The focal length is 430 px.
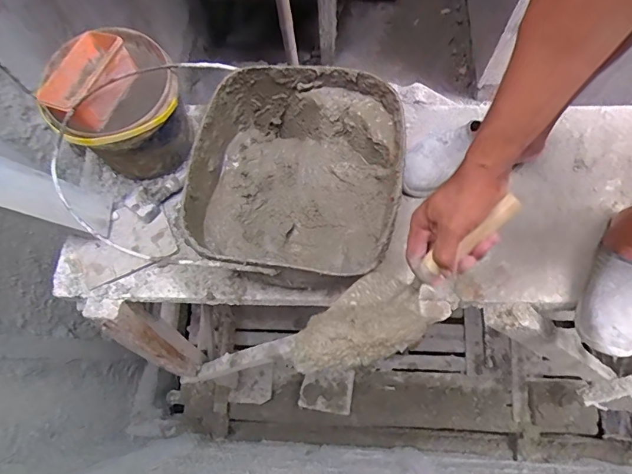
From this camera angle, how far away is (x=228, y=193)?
701 millimetres

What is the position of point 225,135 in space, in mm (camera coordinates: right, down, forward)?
(-153, -171, 724)

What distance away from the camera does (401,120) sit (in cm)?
64.2

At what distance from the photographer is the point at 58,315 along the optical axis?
1.44 m

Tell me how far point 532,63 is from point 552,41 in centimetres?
2.2

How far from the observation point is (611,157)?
0.81 metres

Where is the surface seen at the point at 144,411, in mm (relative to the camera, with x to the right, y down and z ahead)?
(-807, 821, 2012)

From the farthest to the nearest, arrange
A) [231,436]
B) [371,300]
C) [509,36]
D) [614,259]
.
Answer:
[509,36] → [231,436] → [614,259] → [371,300]

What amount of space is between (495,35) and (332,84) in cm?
204.4

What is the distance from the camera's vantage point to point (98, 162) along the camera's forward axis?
79.9 centimetres

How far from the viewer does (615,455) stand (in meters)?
1.87

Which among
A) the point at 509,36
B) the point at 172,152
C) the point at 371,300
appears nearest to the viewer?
the point at 371,300

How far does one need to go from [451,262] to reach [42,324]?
1414mm

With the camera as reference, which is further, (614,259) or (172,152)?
(172,152)

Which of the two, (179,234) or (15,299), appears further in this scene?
(15,299)

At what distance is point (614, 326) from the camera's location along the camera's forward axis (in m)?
0.64

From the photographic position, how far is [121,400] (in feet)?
6.12

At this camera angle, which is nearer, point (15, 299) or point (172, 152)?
point (172, 152)

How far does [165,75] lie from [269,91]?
17.0 centimetres

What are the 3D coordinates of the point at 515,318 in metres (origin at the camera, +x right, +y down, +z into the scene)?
(0.327, 0.133, 0.699)

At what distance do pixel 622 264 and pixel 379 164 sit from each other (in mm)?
404

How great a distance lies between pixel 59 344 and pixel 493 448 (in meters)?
1.85

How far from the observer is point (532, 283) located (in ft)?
2.35
